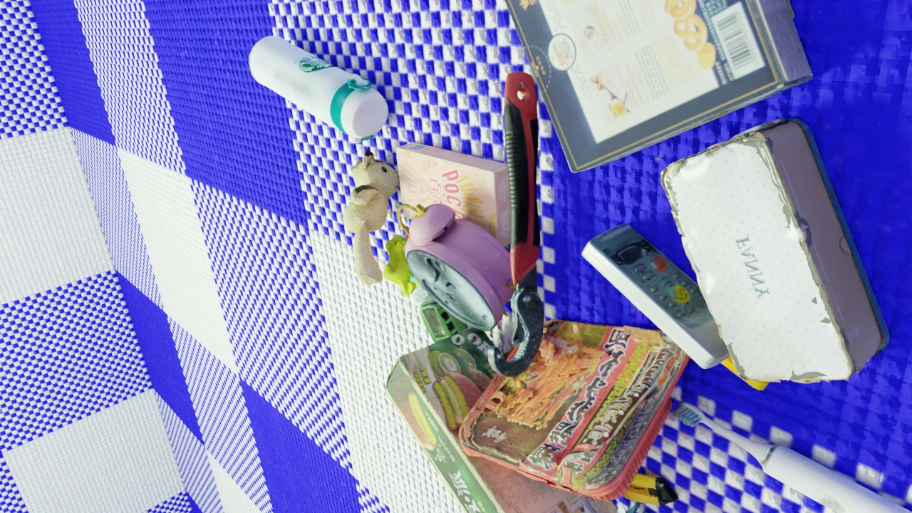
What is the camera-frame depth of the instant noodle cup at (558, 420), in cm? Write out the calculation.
Edge pixels: (492, 379), (654, 440)
Actual size across the view ≈ 15.4 cm
Size in the image = √((654 - 492)² + (440 - 379)²) = 173 px
Focal length ≈ 650 px
Depth = focal length × actual size / size in the image = 650 × 15.4 / 173 = 57.9 cm
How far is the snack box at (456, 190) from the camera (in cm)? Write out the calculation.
Edge pixels: (399, 180), (510, 205)
Actual size across the view ≈ 12.1 cm
Size in the image = √((510 - 399)² + (205 - 180)²) = 114 px
Depth = focal length × actual size / size in the image = 650 × 12.1 / 114 = 69.0 cm
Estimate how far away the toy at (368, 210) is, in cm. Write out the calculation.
Edge pixels: (383, 161), (361, 281)
Actual size across the view ≈ 14.4 cm
Size in the image = √((383 - 361)² + (281 - 161)²) = 122 px
Depth = focal length × actual size / size in the image = 650 × 14.4 / 122 = 76.7 cm
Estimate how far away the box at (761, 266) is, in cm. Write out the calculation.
Edge pixels: (740, 132), (838, 380)
Actual size across the view ≈ 17.9 cm
Size in the image = √((838 - 740)² + (380 - 132)²) = 267 px
Depth = focal length × actual size / size in the image = 650 × 17.9 / 267 = 43.6 cm
